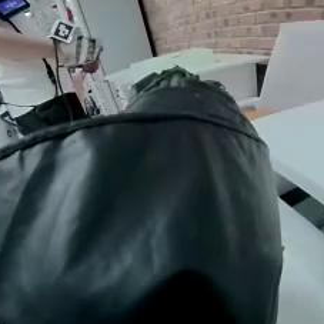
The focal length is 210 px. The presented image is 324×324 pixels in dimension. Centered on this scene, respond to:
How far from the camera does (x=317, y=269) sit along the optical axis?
8.90 inches

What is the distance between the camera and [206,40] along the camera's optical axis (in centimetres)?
137.5

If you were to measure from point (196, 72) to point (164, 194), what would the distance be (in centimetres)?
85.4

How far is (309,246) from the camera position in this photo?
239 millimetres

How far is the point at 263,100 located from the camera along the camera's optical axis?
0.870m

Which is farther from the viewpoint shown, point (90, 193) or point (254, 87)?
point (254, 87)

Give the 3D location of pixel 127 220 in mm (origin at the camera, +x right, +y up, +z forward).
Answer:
(-11, -17, 64)

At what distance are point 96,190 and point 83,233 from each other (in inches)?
0.52

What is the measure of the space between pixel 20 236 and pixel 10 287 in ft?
0.052

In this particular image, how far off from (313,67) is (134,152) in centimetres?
84.5

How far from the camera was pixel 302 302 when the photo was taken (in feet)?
0.703

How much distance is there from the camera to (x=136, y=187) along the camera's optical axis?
0.067 m

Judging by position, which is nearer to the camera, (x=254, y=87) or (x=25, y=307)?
(x=25, y=307)

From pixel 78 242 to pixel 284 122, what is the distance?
27.3 centimetres

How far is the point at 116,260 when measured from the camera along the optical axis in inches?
2.29

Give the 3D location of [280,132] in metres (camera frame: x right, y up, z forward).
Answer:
(0.132, 0.041, 0.233)

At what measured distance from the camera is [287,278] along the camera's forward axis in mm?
251

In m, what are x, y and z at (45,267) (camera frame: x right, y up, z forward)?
(-0.035, -0.028, 0.055)

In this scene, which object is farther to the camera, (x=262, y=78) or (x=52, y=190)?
(x=262, y=78)

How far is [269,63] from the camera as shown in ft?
2.728
